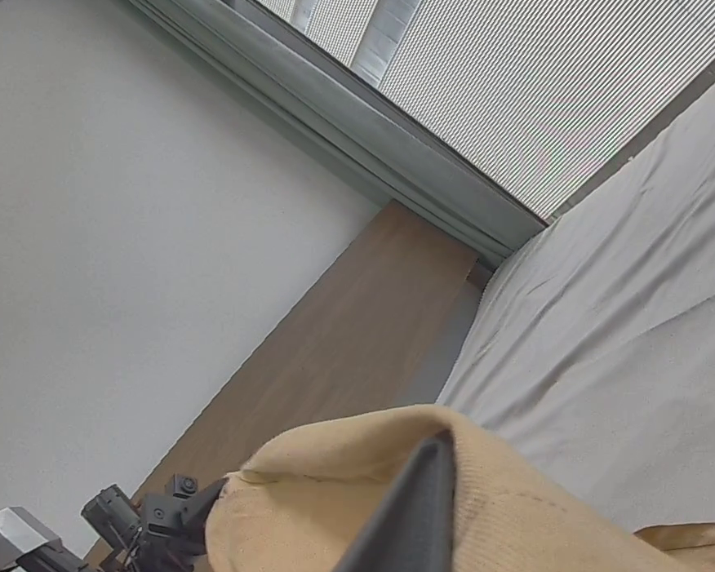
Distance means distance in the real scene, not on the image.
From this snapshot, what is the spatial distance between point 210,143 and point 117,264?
1.887ft

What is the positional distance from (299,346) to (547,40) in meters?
1.132

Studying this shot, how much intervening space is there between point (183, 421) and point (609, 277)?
3.459 feet

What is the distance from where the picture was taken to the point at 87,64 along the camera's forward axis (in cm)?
151.0

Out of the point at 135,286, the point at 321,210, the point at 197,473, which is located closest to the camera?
the point at 197,473

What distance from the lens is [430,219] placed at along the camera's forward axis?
151.4 centimetres

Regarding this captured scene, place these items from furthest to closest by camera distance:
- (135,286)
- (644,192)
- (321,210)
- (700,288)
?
(321,210)
(135,286)
(644,192)
(700,288)

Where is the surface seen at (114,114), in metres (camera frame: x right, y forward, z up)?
(-0.940, 1.449, 0.595)

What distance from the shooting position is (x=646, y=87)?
0.901m

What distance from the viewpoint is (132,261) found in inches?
48.87

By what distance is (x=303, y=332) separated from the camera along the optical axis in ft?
4.096

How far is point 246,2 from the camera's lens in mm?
1509

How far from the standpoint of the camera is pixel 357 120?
1.375 meters

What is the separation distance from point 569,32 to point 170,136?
1400 mm

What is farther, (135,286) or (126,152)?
(126,152)

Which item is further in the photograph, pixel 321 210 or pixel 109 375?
pixel 321 210

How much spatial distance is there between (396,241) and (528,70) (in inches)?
28.63

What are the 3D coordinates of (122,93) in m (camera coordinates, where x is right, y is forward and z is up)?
(-0.959, 1.498, 0.703)

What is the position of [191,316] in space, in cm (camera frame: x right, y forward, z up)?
(-47.7, 122.3, -9.3)

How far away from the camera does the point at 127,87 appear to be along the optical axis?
4.990 ft

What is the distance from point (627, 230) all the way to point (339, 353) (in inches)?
32.96

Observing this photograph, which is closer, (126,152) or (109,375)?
(109,375)

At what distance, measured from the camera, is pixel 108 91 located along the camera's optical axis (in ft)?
4.872
